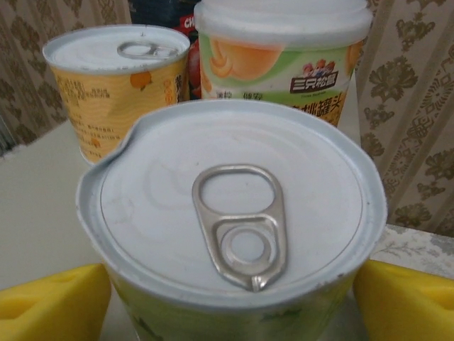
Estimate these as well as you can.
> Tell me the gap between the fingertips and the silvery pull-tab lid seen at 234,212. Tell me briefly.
approx 4 centimetres
